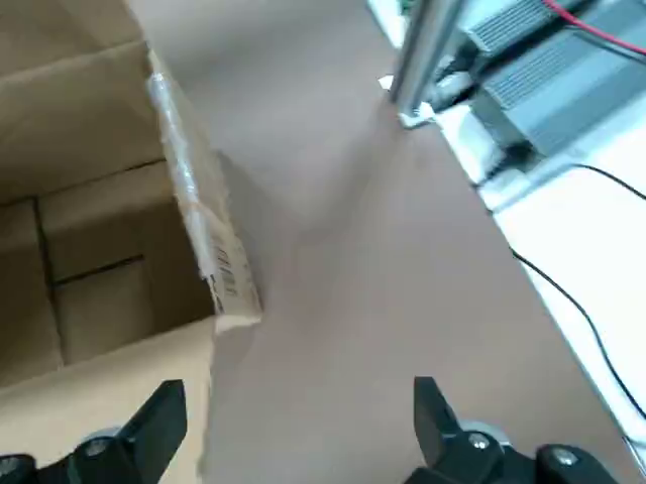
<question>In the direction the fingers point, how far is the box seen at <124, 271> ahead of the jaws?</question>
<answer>29.9 cm</answer>
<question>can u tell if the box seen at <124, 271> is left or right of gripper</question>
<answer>left</answer>
